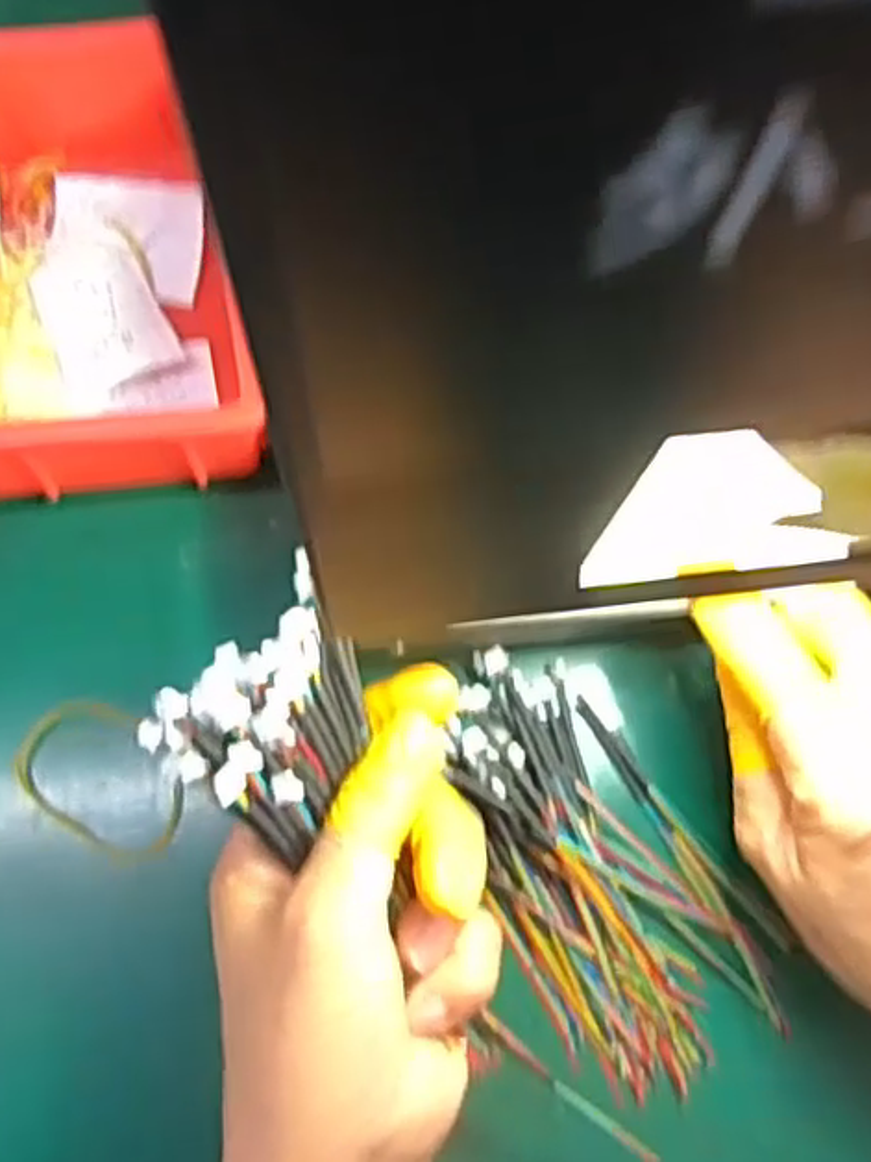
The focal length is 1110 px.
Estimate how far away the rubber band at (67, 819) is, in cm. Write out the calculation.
Opposite edges: (29, 729), (180, 823)
Physical size ≈ 5.5 cm
Apparent size = √((180 - 29)² + (823 - 729)²) = 178 px
Distance = focal length × physical size / apparent size = 1110 × 5.5 / 178 = 34.3 cm
